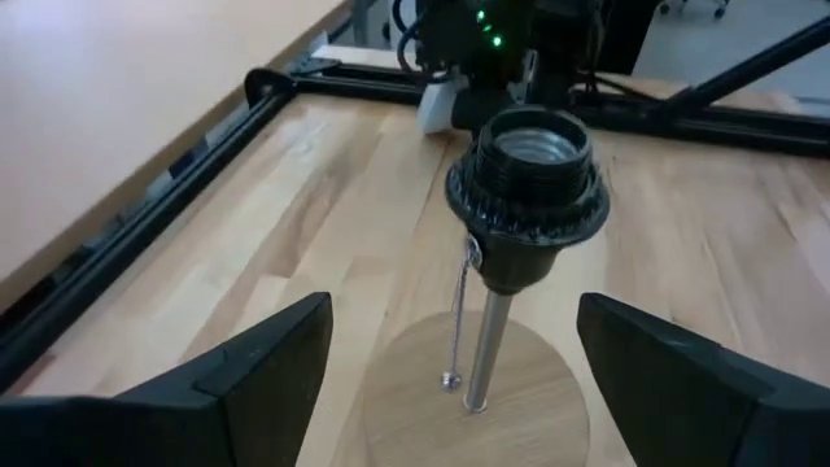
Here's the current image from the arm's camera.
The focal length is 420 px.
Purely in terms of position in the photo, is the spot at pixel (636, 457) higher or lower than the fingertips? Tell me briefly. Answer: The spot at pixel (636, 457) is lower in the photo.
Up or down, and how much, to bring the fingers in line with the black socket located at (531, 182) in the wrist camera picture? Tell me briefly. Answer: Looks like 1.2 in up.
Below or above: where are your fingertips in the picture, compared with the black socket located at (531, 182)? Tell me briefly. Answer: The fingertips appear below the black socket located at (531, 182) in the picture.
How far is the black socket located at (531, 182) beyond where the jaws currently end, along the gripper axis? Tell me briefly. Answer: About 0.8 in.
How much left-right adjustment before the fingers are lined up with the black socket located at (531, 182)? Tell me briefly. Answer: Estimate: 0.8 in right.
